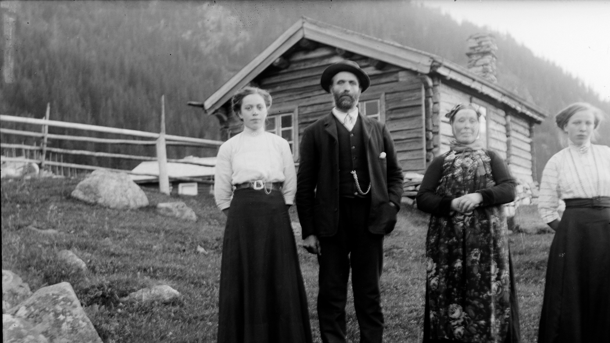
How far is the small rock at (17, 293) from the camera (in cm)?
462.9
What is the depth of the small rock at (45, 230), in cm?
568.0
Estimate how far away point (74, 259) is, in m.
5.312
